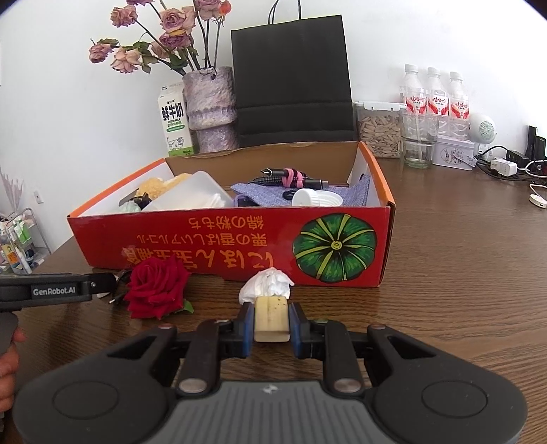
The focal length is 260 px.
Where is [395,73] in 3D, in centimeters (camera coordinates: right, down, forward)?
(30.1, -37.7, 52.8)

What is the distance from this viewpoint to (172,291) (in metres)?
0.19

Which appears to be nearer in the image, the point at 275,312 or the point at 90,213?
the point at 275,312

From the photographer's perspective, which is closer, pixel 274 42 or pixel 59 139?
pixel 274 42

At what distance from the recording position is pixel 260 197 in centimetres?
27.0

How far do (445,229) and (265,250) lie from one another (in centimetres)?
21.6

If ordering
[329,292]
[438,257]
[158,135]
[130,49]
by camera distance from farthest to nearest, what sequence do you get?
[158,135], [130,49], [438,257], [329,292]

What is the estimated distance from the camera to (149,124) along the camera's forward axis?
74.7cm

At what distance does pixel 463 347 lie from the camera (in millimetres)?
128

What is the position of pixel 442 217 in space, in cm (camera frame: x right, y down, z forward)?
(21.5, -1.0, 28.4)

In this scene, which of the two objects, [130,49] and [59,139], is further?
[59,139]

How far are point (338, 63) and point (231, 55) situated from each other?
0.30m

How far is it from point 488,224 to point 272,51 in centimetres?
52.5

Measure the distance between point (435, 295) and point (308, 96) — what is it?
1.557ft

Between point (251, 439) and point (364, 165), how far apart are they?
0.29m

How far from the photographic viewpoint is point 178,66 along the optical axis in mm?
527

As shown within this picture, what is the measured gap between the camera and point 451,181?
0.40 meters

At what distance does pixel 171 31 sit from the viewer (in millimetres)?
407

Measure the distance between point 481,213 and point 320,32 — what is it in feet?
1.50

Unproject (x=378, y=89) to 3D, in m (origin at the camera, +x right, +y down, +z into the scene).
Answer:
(0.259, -0.337, 0.562)

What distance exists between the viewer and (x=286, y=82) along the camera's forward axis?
51.5 centimetres

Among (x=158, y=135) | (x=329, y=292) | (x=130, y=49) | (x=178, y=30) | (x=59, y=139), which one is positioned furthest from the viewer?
(x=59, y=139)

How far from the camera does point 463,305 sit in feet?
0.53
